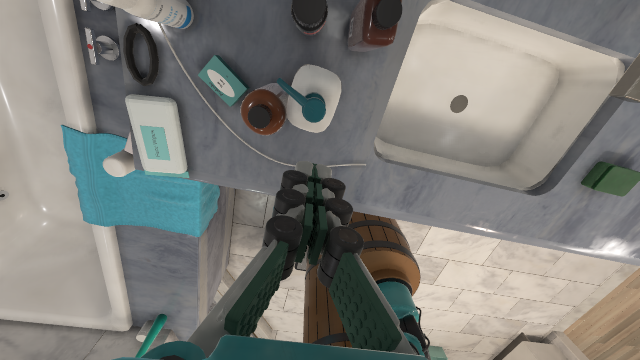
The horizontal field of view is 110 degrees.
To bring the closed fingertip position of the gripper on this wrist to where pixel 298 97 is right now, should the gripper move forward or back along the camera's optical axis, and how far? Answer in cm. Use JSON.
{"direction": "forward", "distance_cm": 9.4}

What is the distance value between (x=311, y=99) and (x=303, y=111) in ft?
0.050

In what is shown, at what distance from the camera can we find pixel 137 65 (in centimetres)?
42.3

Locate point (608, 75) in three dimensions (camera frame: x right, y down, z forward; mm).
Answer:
(635, -230, 500)

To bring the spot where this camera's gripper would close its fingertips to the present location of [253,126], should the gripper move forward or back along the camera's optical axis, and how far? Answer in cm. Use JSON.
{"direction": "forward", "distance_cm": 16.1}

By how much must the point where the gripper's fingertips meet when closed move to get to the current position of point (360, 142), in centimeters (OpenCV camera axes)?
(9.6, -8.8, 35.5)

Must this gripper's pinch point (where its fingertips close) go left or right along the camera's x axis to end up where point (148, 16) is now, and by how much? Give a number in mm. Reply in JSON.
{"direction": "left", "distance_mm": 222}

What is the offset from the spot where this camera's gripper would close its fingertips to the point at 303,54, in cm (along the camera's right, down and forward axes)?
(-2.5, -24.0, 27.5)

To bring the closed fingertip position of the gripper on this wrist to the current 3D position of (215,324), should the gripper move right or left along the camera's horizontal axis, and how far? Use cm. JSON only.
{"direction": "left", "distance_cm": 2.1}

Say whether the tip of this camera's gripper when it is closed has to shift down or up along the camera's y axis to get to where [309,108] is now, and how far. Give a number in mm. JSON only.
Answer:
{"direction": "up", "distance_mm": 83}

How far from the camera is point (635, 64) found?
0.285 meters

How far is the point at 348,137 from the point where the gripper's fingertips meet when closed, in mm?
369

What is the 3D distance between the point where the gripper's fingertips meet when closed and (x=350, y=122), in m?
0.365

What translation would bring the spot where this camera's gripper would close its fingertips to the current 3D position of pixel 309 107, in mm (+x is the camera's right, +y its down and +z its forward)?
(-5, -84, 98)

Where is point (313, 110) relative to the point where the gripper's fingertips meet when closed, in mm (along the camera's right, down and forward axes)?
(-1, -81, 99)

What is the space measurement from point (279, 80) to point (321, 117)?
0.059 m

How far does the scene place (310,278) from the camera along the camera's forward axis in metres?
1.267

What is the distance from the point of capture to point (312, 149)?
0.508 m

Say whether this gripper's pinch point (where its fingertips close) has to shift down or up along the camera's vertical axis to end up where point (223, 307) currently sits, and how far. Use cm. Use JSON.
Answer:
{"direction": "down", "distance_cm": 2.8}

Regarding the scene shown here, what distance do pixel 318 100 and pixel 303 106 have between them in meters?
0.017
